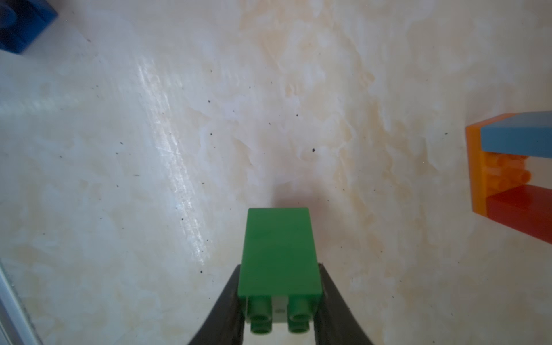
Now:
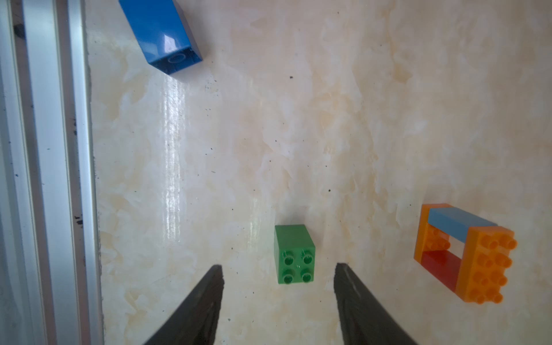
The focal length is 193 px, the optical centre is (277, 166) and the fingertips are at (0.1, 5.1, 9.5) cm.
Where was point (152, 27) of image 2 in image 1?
out of view
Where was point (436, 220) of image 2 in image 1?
[497, 141]
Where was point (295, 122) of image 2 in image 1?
[229, 62]
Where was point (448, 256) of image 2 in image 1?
[532, 192]
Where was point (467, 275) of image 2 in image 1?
out of view
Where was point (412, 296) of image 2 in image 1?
[486, 266]
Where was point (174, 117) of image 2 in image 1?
[52, 114]
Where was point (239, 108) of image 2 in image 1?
[137, 70]
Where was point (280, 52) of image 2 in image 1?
out of view
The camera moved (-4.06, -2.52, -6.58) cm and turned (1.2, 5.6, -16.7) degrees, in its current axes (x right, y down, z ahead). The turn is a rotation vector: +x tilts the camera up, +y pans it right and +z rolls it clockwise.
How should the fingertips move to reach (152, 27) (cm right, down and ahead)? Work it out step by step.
Match in image 1: out of view, so can't triangulate
Depth: about 12.8 cm
Right of the camera: about -8.3 cm
Down from the camera: about -8.6 cm
From the fingertips = (right, down, depth) - fingertips = (-8.3, -8.6, 12.8) - (0.1, 5.1, 9.5) = (-8.4, -13.7, 3.3) cm
Between the fingers? no
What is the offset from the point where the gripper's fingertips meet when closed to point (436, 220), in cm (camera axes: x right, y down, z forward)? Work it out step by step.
Match in image 1: (497, 141)
Lens distortion: small
Corrected for the turn = (497, 141) rotated by (-1.2, -5.6, 16.7) degrees = (456, 203)
Parallax in x = 456 - 436 = 20 px
Pixels from centre = 456 - 277 = 179 px
Depth = (focal length * move right - pixels from centre * move ahead) / parallax = (193 * (-4.06) - 179 * (-6.58)) / 20 = (-783.58 - (-1177.82)) / 20 = 394.24 / 20 = 19.7 cm
Right of the camera: about 16.3 cm
Down from the camera: about 5.2 cm
From the fingertips = (right, down, depth) - fingertips = (16.3, 5.2, 19.7) - (0.1, 5.1, 9.5) = (16.2, 0.1, 10.2) cm
Between the fingers? no
